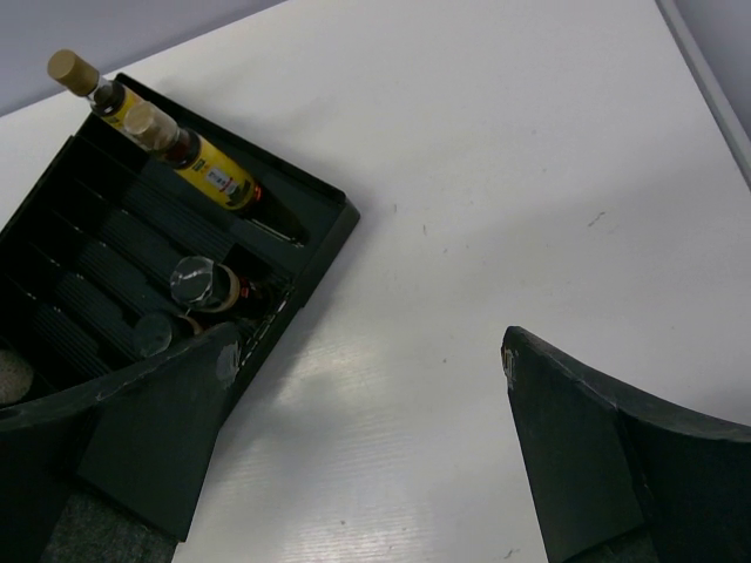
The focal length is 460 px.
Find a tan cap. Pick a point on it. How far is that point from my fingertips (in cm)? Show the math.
Where the fingertips would meet: at (368, 336), depth ~ 14.9 cm
Tan cap: at (68, 69), depth ~ 37.3 cm
Forward = object depth - fingertip depth = 37.3 - 14.9 = 22.4 cm
Right of the fingertips ~ -25.3 cm
Down from the fingertips ~ -19.0 cm
Straight-line distance = sqrt(forward**2 + right**2 + down**2) = sqrt(22.4**2 + (-25.3)**2 + (-19.0)**2) = 38.8 cm
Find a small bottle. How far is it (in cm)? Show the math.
Position in the image: (204, 286)
Edge pixels: (212, 312), (229, 270)
Span in the image = sqrt((229 - 212)**2 + (312 - 270)**2) = 45 px
Real span ~ 3.6 cm
Distance = focal length * real span / span in the image = 460 * 3.6 / 45 = 36.8 cm
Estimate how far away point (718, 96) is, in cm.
40.4
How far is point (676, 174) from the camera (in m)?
0.393
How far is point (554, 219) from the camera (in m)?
0.408
